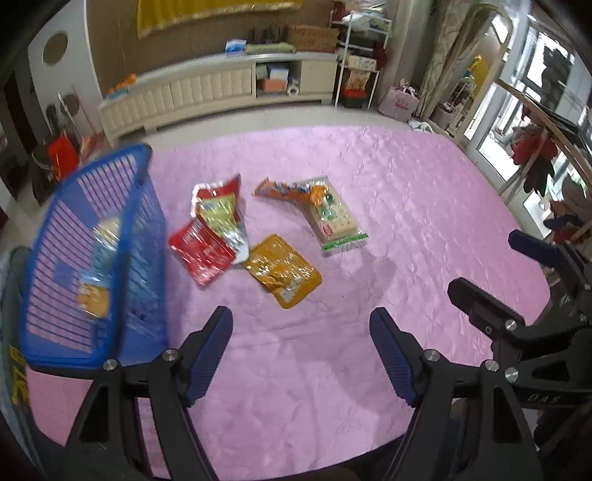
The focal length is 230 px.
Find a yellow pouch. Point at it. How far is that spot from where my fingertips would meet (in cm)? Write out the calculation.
Where the fingertips would meet: at (299, 307), depth ≈ 13.1 cm
Yellow pouch: at (272, 262), depth ≈ 26.8 cm
Forward = object depth - fingertip depth = 26.8 - 13.1 = 13.7 cm
Right of the fingertips ≈ -3.2 cm
Down from the fingertips ≈ -1.8 cm
Straight-line distance = √(forward² + right² + down²) = √(13.7² + (-3.2)² + (-1.8)²) = 14.2 cm
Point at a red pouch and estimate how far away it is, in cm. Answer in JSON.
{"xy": [204, 254], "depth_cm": 26.0}
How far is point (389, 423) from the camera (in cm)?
17.6
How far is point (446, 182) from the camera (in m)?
0.393
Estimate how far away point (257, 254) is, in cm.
27.2
